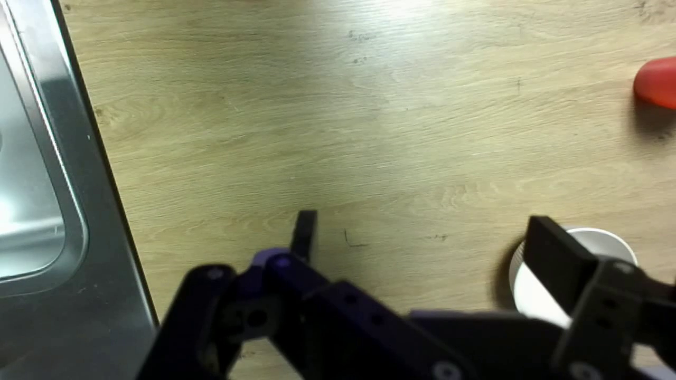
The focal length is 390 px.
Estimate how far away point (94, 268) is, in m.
0.52
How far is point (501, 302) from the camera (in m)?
0.54
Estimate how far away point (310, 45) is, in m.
0.45
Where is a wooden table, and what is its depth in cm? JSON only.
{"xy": [370, 132], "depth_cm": 47.5}
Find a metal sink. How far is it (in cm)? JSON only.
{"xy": [32, 174], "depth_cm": 48.5}
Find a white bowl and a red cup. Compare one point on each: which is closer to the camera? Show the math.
White bowl: at (538, 298), depth ≈ 51.4 cm
Red cup: at (659, 84), depth ≈ 41.8 cm
Compare the depths: 41.8 < 51.4
Closer to the camera: red cup
